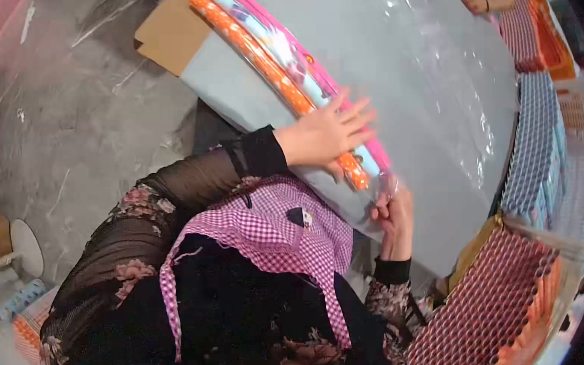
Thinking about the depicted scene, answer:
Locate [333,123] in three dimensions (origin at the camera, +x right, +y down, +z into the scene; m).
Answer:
(0.067, -0.092, 0.352)

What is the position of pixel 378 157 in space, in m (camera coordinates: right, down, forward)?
(0.155, -0.042, 0.390)

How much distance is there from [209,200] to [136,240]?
12.1 cm

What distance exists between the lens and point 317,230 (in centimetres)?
40.3

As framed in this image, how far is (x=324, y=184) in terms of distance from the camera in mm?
422

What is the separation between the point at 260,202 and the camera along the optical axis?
0.38 metres

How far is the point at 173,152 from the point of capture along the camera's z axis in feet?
2.65

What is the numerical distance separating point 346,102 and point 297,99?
0.08m

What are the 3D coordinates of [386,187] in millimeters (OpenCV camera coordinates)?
(169, 10, 392)

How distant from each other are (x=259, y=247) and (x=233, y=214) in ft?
0.17

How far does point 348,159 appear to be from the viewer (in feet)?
1.27

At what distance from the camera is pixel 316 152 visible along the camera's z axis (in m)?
0.34

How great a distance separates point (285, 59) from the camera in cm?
33.9

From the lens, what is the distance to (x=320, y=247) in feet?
0.99

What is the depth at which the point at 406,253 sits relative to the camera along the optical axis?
0.37 metres

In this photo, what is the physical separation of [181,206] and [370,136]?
32.0 cm

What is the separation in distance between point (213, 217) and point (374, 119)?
0.31m
